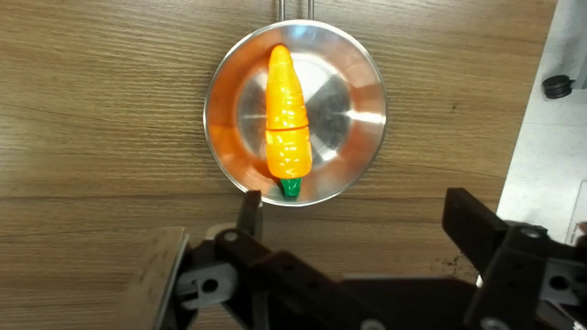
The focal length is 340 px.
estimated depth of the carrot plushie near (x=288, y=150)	24.5 cm
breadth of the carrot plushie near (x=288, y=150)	3.0 cm
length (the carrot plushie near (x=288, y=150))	11.5 cm
